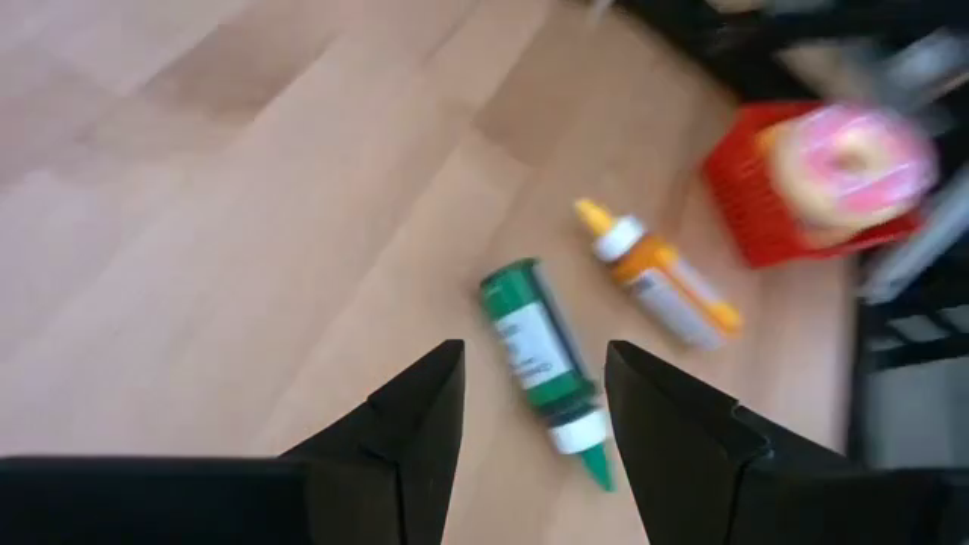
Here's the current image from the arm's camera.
- depth of the green bottle: 24.2 cm
- the pink-iced donut located at 853,158–the green bottle located at 517,295 distance: 23.3 cm
- viewer distance to the red basket: 33.3 cm
- length estimate for the green bottle: 11.8 cm
- the pink-iced donut distance to camera: 29.8 cm
